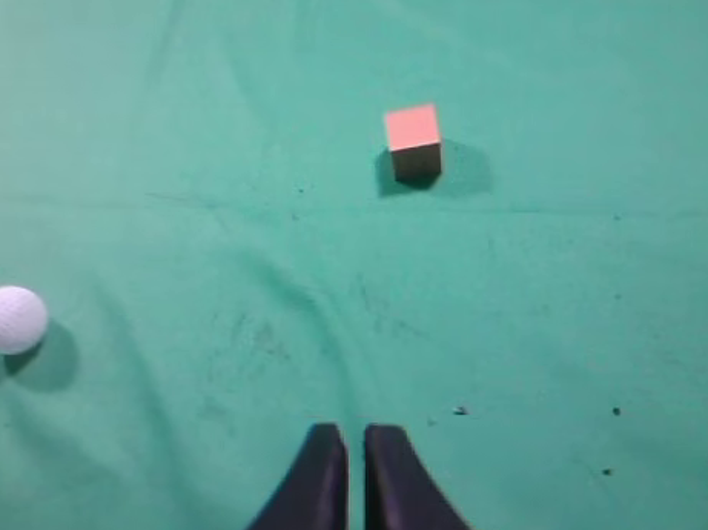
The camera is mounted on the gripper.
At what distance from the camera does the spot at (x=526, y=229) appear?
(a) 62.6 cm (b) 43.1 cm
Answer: b
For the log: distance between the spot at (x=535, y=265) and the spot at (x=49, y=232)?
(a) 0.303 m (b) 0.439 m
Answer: a
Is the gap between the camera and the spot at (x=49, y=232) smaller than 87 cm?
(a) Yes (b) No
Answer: a
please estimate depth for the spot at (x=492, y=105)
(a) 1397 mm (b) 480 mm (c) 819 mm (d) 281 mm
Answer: b
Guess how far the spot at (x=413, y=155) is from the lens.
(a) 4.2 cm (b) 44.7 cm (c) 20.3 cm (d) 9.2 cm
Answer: b
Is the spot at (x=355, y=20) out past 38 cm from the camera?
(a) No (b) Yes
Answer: b
